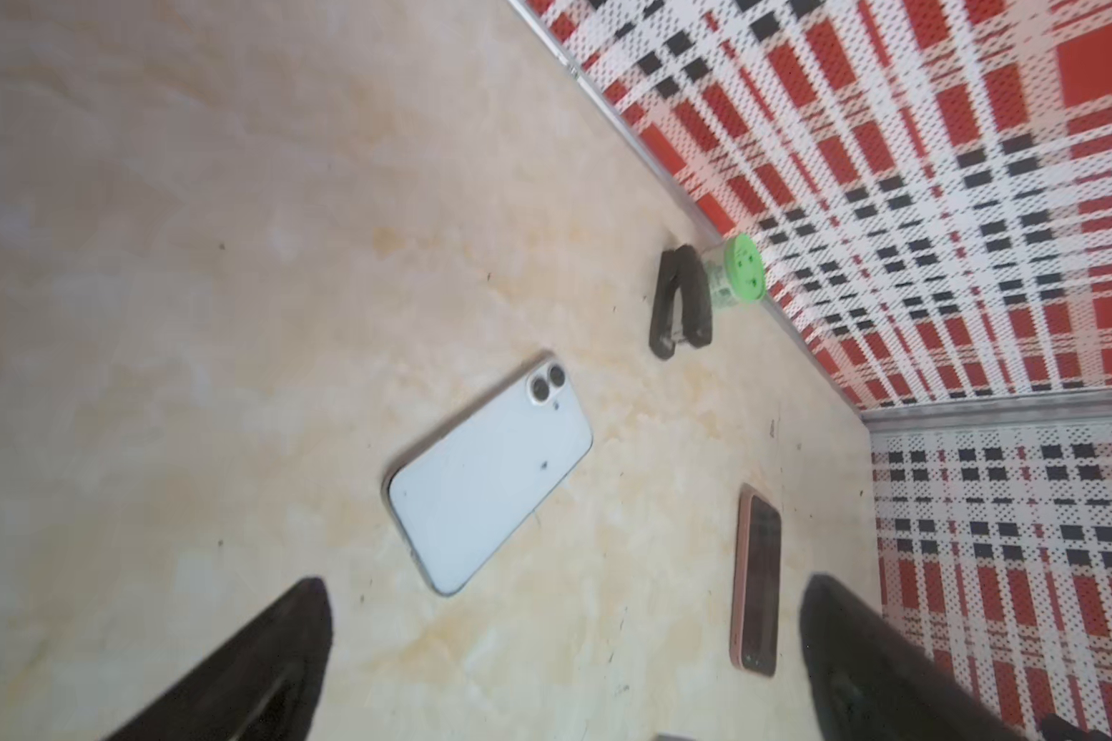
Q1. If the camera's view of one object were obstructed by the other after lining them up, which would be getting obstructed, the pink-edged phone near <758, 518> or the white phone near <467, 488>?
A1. The pink-edged phone

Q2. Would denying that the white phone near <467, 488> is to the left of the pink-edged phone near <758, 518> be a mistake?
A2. Yes

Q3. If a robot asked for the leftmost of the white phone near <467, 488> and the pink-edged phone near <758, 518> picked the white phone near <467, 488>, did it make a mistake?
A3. No

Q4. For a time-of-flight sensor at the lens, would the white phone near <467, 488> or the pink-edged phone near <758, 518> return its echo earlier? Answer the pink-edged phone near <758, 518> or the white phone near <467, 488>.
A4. The white phone

